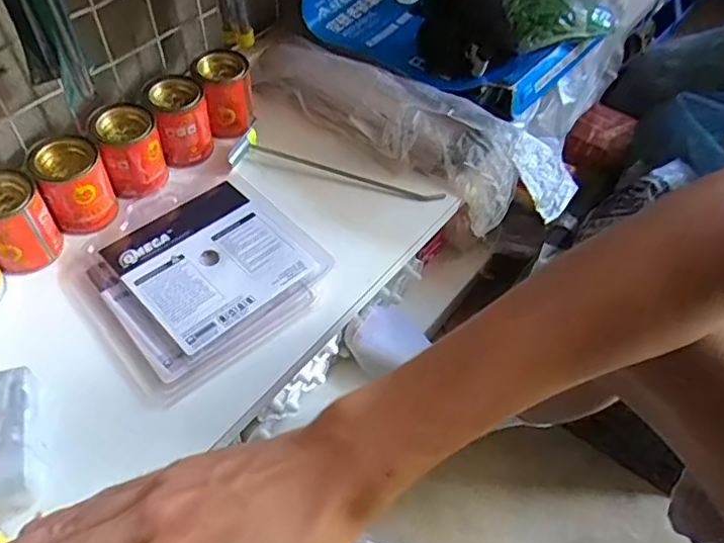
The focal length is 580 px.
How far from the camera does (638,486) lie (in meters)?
0.76

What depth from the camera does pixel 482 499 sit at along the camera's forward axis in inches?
29.07

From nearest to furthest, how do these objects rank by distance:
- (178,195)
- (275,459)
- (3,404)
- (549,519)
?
(275,459)
(3,404)
(178,195)
(549,519)

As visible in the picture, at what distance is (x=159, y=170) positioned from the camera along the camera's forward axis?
0.54m

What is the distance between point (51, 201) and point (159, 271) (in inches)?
4.17

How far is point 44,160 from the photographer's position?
1.567ft

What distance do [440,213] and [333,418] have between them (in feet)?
1.10

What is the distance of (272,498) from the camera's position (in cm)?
24.5

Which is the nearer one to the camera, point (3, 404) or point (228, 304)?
point (3, 404)

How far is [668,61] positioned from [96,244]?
1039 mm

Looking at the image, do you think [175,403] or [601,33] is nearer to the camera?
[175,403]

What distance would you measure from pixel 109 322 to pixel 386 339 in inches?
15.13

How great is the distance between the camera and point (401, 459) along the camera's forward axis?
0.848 feet

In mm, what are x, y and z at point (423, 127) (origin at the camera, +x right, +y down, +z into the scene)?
(59, -138, 561)

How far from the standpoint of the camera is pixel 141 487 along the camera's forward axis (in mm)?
252

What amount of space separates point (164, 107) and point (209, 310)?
207 mm

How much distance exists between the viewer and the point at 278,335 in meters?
0.47

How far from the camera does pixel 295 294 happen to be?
0.49 m

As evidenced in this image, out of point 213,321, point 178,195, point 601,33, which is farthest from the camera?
point 601,33

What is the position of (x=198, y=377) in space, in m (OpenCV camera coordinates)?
(-0.123, 0.080, 0.438)

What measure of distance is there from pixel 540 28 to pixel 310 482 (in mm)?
556

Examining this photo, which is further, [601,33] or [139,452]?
[601,33]

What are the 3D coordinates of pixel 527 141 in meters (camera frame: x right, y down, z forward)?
(0.143, -0.113, 0.508)
